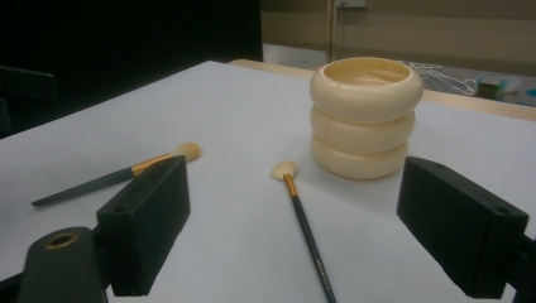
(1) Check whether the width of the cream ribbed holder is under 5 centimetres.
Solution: no
